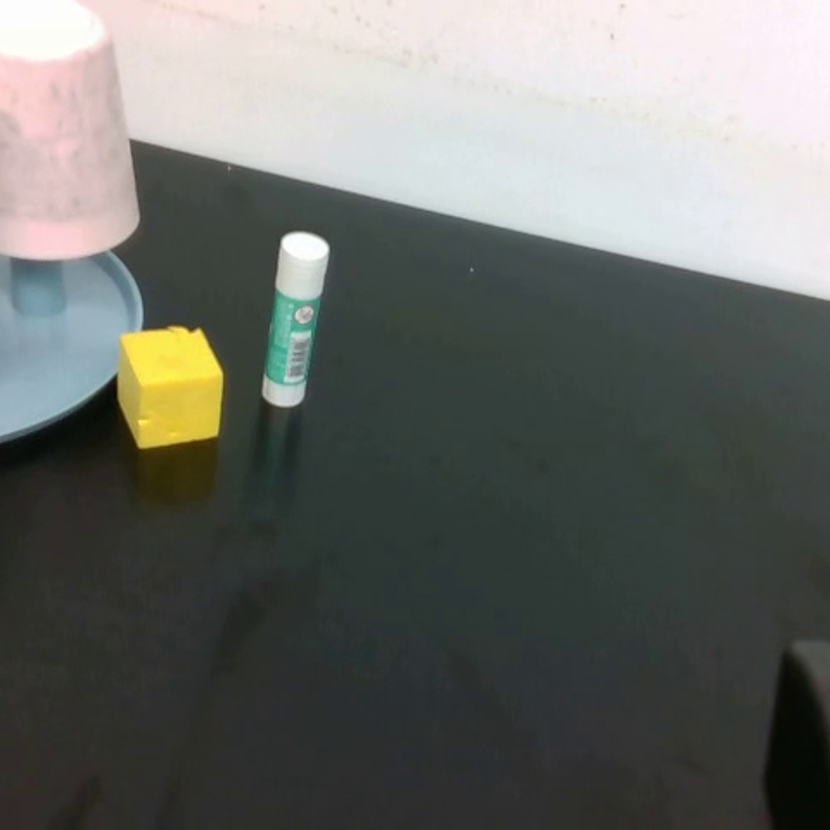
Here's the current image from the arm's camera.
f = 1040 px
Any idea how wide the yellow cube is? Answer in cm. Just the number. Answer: 4.0
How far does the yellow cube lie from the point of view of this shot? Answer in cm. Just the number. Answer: 36.4
